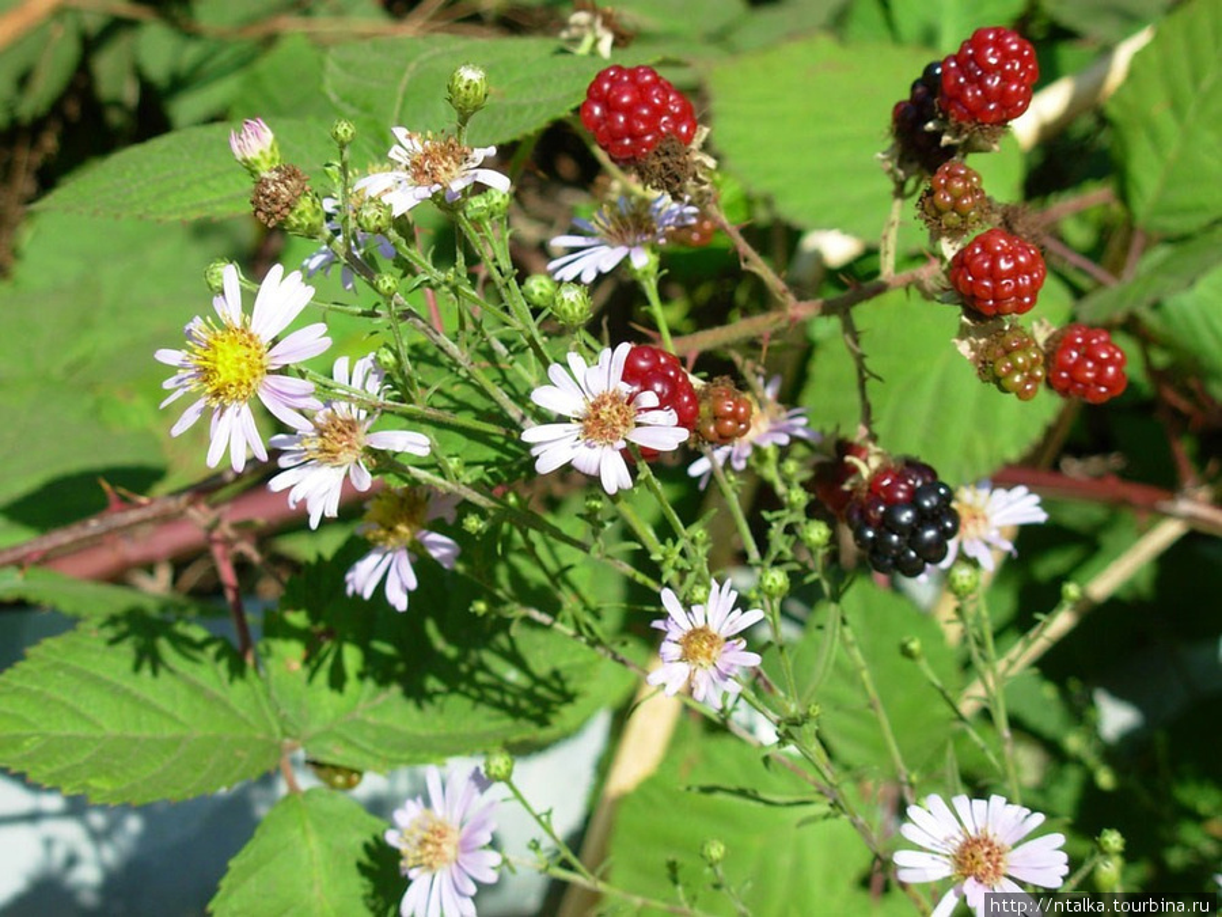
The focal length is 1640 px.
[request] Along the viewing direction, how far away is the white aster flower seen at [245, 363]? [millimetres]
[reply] Around 233 millimetres.
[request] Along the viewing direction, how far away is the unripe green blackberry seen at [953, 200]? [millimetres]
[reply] Around 236 millimetres.
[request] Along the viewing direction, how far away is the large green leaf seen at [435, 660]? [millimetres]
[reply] Around 294 millimetres.
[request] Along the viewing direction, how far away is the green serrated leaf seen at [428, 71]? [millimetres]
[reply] Around 294 millimetres.
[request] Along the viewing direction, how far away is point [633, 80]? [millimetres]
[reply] Around 247 millimetres.
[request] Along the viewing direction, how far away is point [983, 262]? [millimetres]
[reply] Around 226 millimetres.
